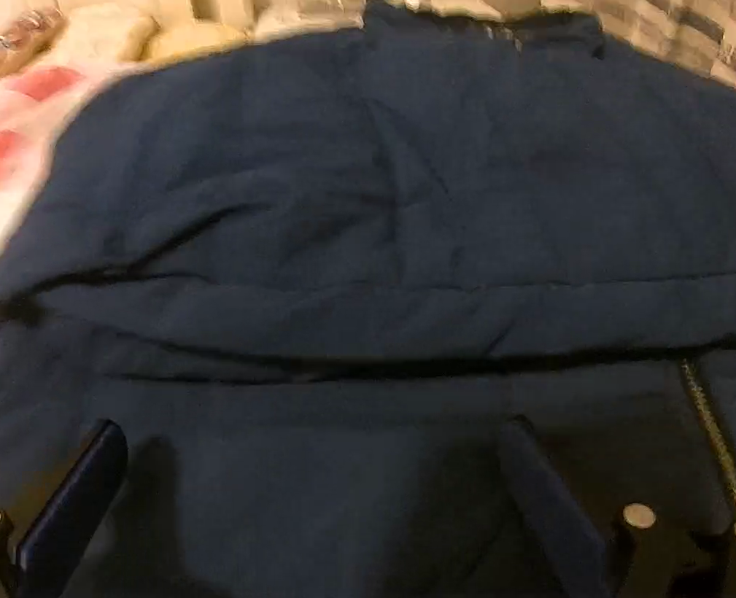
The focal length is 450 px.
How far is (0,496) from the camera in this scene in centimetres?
9.4

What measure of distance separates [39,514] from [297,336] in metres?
0.07

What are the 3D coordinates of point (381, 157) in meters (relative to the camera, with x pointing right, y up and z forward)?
(0.005, 0.045, 0.140)

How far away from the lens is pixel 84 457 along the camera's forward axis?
8.0 centimetres

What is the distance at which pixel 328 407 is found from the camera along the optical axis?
12.2cm

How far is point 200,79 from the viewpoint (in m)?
0.17

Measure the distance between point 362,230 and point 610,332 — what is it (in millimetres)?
77

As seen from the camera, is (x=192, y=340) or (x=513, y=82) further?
(x=513, y=82)

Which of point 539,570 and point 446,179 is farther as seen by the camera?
point 446,179

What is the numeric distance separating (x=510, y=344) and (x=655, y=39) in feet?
2.49

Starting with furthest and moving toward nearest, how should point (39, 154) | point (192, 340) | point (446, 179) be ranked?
point (39, 154), point (446, 179), point (192, 340)

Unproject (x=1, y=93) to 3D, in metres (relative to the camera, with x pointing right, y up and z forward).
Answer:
(-0.299, 0.175, 0.251)

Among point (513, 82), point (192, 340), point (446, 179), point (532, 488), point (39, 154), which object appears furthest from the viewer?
point (39, 154)

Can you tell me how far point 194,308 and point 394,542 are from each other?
3.07 inches

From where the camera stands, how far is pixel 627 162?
0.467 feet

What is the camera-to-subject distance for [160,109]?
0.497 feet

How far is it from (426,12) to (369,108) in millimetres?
228

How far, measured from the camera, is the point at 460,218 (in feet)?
0.42

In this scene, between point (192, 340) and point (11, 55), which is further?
point (11, 55)

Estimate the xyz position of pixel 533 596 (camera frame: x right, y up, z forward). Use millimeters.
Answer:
(43, -72, 88)

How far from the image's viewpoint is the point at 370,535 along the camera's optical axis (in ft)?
0.33

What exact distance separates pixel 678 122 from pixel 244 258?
0.20m

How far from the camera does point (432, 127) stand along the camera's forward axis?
0.498ft
